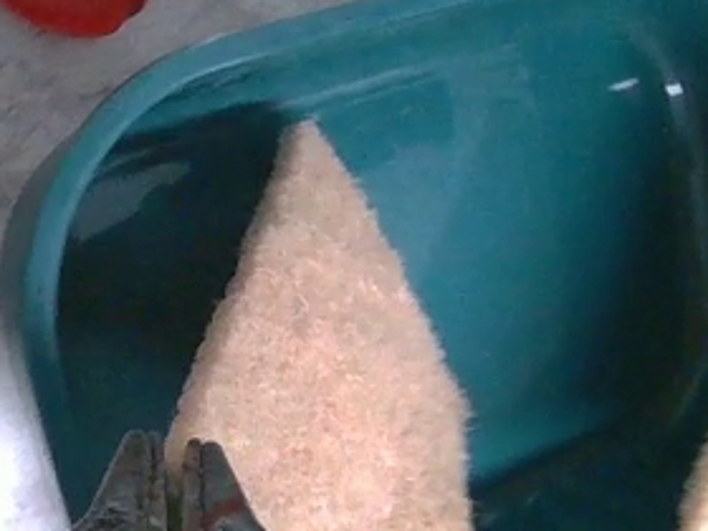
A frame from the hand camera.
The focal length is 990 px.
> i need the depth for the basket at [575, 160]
approximately 0.309 metres
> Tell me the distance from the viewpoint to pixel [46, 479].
approximately 0.226 metres
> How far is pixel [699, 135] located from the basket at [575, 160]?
approximately 0.043 metres
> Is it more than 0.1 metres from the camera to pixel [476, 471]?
yes
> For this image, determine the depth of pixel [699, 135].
approximately 0.324 metres
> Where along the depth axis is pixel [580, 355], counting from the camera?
approximately 0.318 metres
